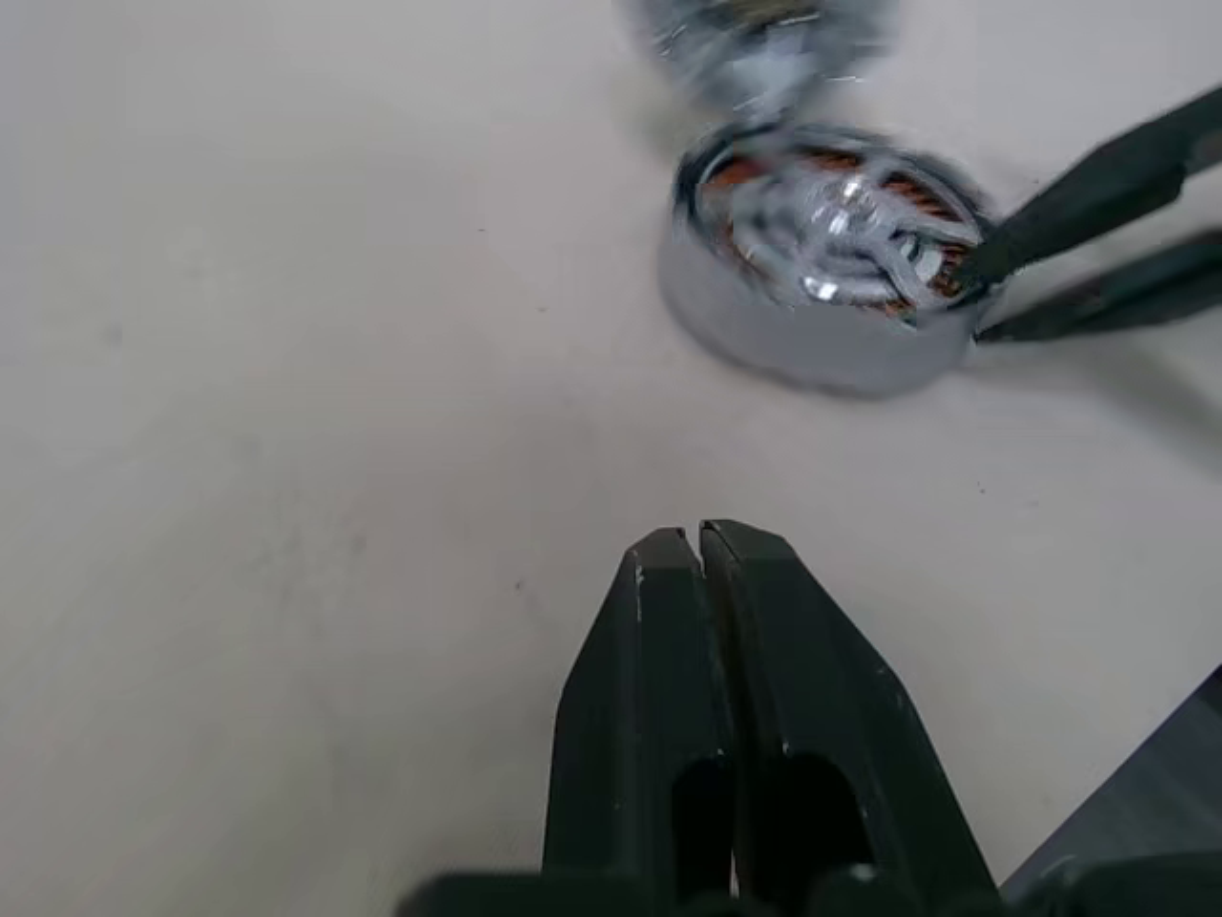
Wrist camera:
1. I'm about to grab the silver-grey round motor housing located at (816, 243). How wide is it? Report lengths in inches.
3.3 in
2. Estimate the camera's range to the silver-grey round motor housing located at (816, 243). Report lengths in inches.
7.1 in
